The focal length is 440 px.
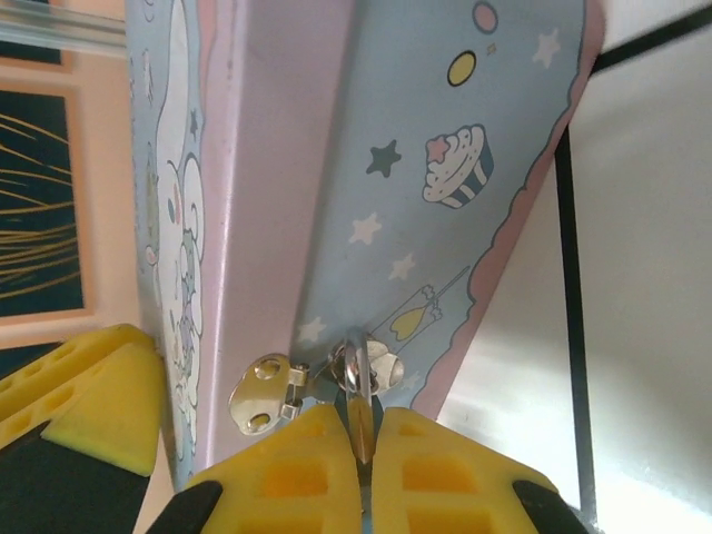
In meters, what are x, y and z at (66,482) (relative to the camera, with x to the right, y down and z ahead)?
(-0.082, 0.059, 0.123)

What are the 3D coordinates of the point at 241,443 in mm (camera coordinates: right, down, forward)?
(-26, 39, 99)

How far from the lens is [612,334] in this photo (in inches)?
3.61

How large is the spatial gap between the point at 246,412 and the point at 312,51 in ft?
0.23

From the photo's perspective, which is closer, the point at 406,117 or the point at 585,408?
the point at 406,117

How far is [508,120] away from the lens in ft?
0.29

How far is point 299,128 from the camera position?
6.9 cm

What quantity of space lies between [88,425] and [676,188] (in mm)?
156

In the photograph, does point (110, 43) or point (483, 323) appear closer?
point (483, 323)

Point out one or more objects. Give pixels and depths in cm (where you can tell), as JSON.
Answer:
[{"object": "silvery ring", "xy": [356, 365]}, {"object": "hasp", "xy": [268, 399], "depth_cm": 9.6}, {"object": "key", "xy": [358, 407], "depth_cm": 8.5}]

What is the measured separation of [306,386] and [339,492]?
0.126 ft

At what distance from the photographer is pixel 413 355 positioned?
118mm

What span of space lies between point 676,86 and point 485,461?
0.241 ft

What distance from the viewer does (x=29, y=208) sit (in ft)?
1.98

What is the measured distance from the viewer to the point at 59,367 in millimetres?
154

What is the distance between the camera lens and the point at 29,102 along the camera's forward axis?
60.5cm

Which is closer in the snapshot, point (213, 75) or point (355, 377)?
point (213, 75)

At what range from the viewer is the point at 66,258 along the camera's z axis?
0.62m
